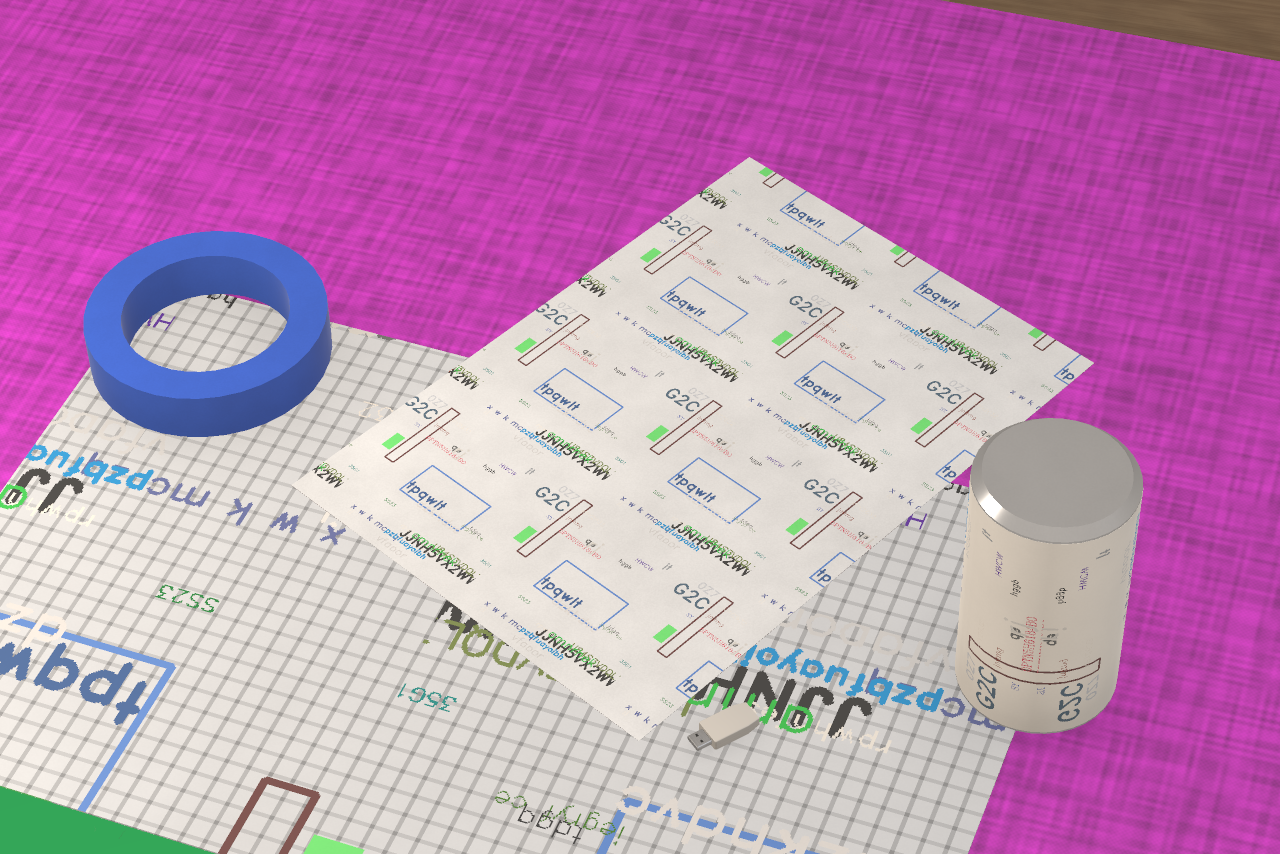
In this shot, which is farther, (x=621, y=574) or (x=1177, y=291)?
(x=1177, y=291)

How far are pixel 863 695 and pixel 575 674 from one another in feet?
0.389

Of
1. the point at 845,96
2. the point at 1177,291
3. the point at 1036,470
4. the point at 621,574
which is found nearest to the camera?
the point at 1036,470

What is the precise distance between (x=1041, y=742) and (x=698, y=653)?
0.146 m

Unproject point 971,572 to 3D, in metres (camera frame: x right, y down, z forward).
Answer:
(0.130, 0.057, 1.250)

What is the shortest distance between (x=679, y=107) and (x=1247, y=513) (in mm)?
368

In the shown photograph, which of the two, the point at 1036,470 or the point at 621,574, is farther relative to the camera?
the point at 621,574

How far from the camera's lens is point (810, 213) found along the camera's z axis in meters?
1.514

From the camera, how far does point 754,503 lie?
138.3cm

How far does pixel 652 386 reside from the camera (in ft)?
4.707

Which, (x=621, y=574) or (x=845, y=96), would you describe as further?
(x=845, y=96)

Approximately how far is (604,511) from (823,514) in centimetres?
9.4

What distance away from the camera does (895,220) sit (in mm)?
1511

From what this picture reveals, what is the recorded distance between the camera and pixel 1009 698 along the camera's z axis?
127.6cm

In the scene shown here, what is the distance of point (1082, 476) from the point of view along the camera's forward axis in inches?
48.16

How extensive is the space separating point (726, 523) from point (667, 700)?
0.101 meters

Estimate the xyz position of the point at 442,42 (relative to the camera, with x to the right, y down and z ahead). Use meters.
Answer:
(-0.100, -0.194, 1.612)

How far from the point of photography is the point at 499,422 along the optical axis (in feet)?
4.661

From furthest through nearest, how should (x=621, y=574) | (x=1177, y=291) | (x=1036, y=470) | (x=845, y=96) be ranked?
(x=845, y=96), (x=1177, y=291), (x=621, y=574), (x=1036, y=470)

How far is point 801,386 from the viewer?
4.702ft

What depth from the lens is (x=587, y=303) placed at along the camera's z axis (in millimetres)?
1474

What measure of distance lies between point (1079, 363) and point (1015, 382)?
0.032 meters

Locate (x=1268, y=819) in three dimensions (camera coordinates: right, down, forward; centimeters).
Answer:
(24.8, 15.5, 126.0)
